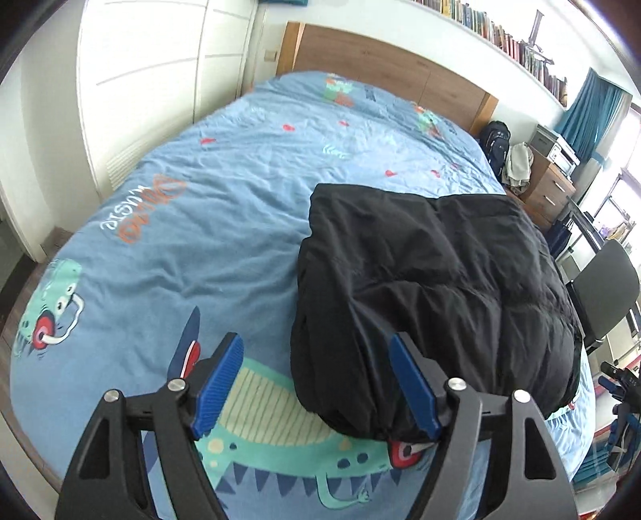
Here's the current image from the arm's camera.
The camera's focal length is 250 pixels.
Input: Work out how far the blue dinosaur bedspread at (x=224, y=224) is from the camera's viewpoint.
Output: Approx. 0.377 m
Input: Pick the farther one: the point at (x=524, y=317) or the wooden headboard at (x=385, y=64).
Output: The wooden headboard at (x=385, y=64)
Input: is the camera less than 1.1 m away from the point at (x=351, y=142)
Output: Yep
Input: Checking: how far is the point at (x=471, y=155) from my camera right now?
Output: Approx. 1.097 m
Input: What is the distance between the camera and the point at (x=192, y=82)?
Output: Approx. 0.805 m
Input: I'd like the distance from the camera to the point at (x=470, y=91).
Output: Approx. 1.124 m
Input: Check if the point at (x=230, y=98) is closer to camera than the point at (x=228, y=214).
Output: Nope
